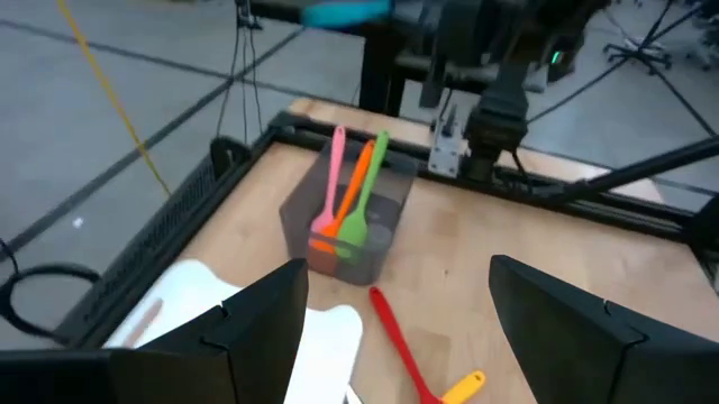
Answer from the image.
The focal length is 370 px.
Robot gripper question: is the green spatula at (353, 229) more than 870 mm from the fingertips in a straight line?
Nope.
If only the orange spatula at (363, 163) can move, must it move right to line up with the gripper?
Yep.
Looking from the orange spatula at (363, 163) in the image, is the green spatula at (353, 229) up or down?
down
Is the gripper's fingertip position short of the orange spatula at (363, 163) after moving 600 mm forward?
Nope.
